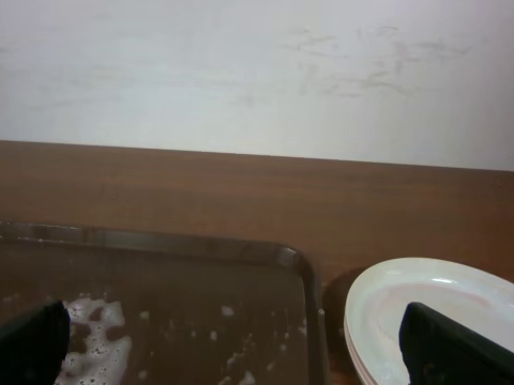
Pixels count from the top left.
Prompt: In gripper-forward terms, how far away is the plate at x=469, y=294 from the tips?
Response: I'd say 7.1 in.

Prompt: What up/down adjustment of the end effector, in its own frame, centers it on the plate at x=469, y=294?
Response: Move 5.9 in down.

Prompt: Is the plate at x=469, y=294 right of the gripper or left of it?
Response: Right, I think.

